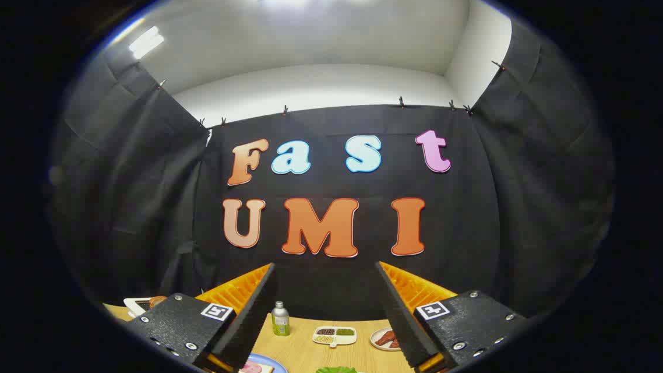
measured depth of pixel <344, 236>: 34 in
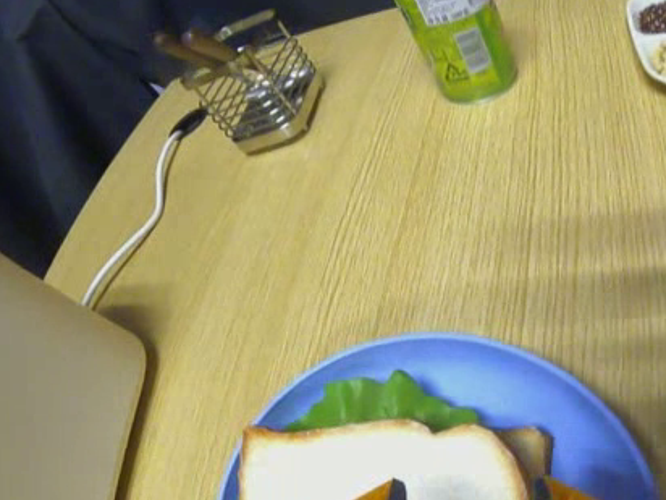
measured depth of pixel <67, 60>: 34 in
